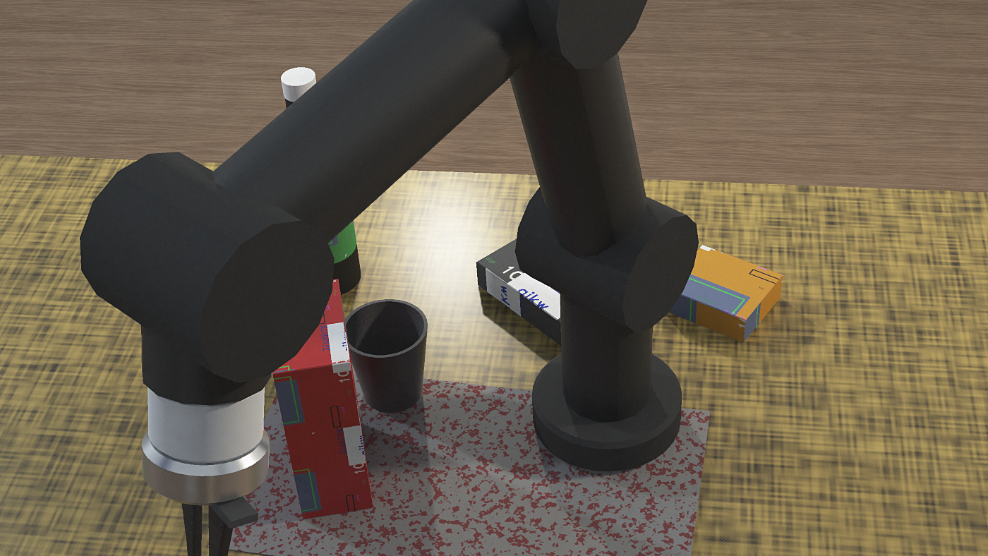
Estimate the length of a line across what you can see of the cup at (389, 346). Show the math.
True size ~ 9.9 cm
Endpoints: (382, 299), (400, 410)
Size in the image = sqrt((400 - 382)**2 + (410 - 299)**2) = 112 px
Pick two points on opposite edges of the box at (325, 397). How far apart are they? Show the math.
True size ~ 5.8 cm
Endpoints: (279, 405), (355, 393)
Size in the image = sqrt((355 - 279)**2 + (405 - 393)**2) = 77 px
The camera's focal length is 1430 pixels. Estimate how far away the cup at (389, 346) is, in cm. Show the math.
Depth = focal length * true size / size in the image = 1430 * 9.9 / 112 = 126.4 cm
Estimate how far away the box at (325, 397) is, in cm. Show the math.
Depth = focal length * true size / size in the image = 1430 * 5.8 / 77 = 107.7 cm
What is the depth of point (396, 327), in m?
1.268
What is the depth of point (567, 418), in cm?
119.5
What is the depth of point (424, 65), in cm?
82.9
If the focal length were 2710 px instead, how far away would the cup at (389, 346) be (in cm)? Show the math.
Depth = focal length * true size / size in the image = 2710 * 9.9 / 112 = 239.5 cm
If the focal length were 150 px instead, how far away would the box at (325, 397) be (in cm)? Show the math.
Depth = focal length * true size / size in the image = 150 * 5.8 / 77 = 11.3 cm
